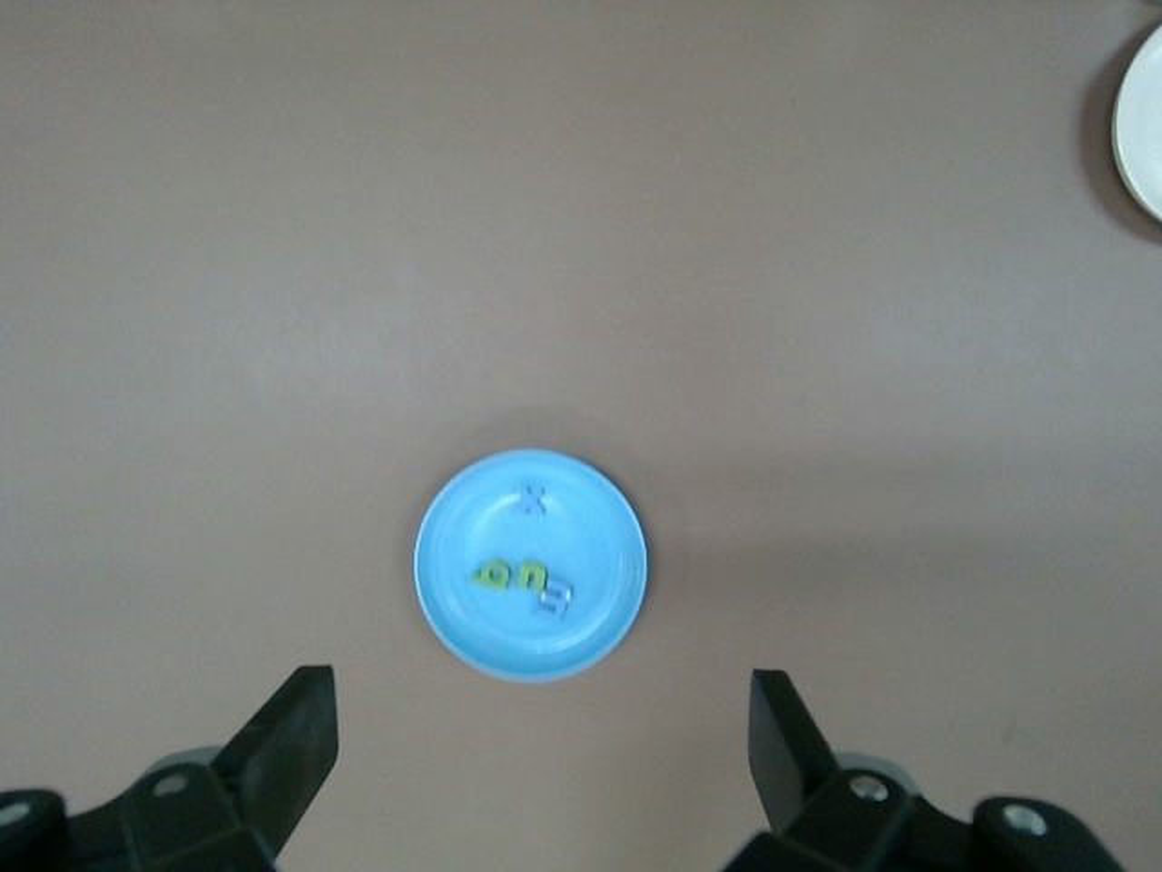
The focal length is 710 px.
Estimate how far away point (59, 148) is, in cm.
60.0
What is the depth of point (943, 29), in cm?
60.5
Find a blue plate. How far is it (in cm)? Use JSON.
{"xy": [601, 524], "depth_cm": 62.1}
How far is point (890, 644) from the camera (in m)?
0.636
